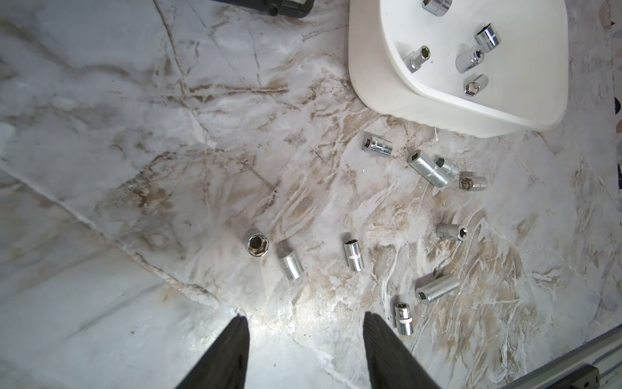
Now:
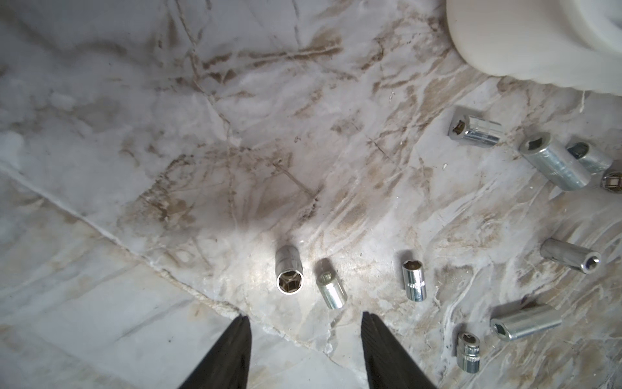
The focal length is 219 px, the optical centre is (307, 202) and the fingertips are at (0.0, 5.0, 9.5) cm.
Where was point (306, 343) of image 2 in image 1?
[271, 324]
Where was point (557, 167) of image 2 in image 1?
[429, 170]
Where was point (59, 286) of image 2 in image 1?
[15, 274]
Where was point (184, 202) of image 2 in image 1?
[164, 190]
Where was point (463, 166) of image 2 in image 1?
[375, 171]
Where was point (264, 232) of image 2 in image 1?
[233, 217]
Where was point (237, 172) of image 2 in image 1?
[212, 168]
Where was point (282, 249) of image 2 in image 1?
[248, 232]
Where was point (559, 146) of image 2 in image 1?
[428, 158]
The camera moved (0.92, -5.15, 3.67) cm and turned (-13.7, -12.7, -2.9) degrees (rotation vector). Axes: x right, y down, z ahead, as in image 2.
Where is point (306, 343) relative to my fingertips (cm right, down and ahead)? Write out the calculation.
Match in image 1: (271, 324)
Lens distortion: small
Without the rotation = (271, 324) rotated by (13.7, 12.7, 2.9) degrees = (317, 261)
Parallax in y = 261 − 343 = -82 px
Pixels from centre = 261 − 202 = 59 px
Depth = (focal length × move down − pixels from centre × move ahead) / parallax = (219 × (-5.15) − 59 × 3.67) / (-82) = (-1127.85 − 216.53) / (-82) = -1344.38 / (-82) = 16.4 cm
Right of the camera ≈ 0.0 cm
Down from the camera ≈ 9.9 cm
Offset = (right, down, depth) − fingertips = (0.0, 9.9, 16.4) − (0.0, 5.0, 9.5) = (0.0, 4.9, 6.9) cm
Between the fingers? no
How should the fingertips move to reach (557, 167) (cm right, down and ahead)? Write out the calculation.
Match in image 1: (429, 170)
Lens distortion: small
Without the rotation = (429, 170) rotated by (13.7, 12.7, 2.9) degrees = (519, 111)
Parallax in y = 111 − 167 = -56 px
Pixels from centre = 111 − 202 = -91 px
Depth = (focal length × move down − pixels from centre × move ahead) / parallax = (219 × (-5.15) − (-91) × 3.67) / (-56) = (-1127.85 − (-333.97)) / (-56) = -793.88 / (-56) = 14.2 cm
Right of the camera = (x − centre x) × depth / focal length = (557 − 307) × 14.2 / 219 = 16.2 cm
Down from the camera = (y − centre y) × depth / focal length = (167 − 202) × 14.2 / 219 = -2.3 cm
Offset = (right, down, depth) − fingertips = (16.2, -2.3, 14.2) − (0.0, 5.0, 9.5) = (16.2, -7.3, 4.7) cm
Between the fingers? no
